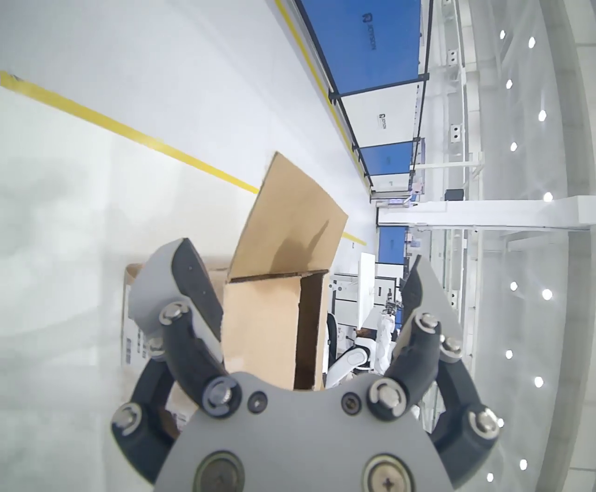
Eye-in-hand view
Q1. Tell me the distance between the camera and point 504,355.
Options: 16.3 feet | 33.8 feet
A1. 16.3 feet

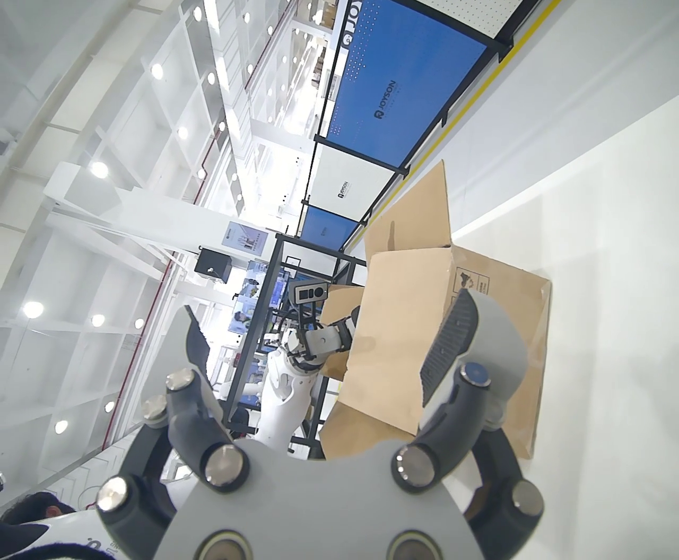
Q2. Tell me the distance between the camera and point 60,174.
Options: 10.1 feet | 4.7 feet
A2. 10.1 feet

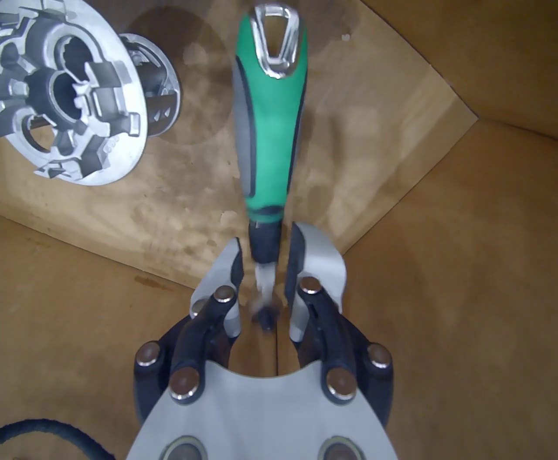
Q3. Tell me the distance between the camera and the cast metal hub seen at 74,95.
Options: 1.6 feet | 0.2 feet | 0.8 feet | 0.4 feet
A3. 0.2 feet

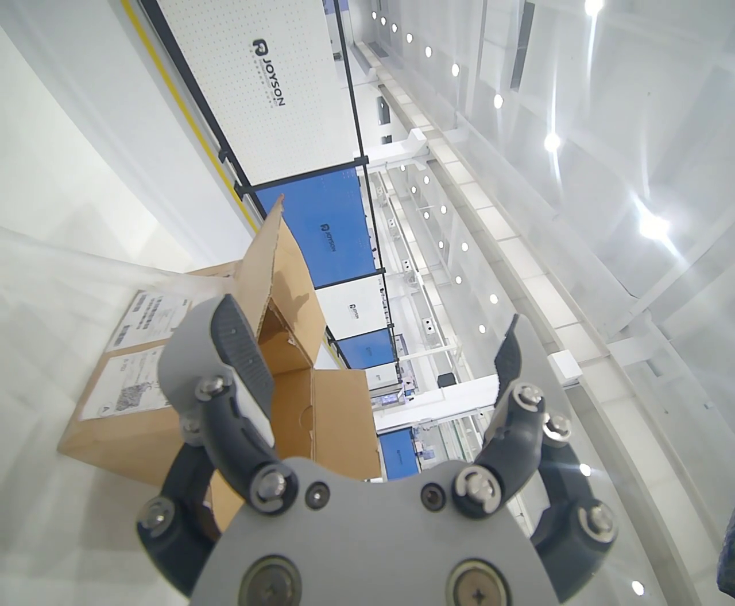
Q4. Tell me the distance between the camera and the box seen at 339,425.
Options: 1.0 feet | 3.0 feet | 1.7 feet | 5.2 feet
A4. 1.7 feet

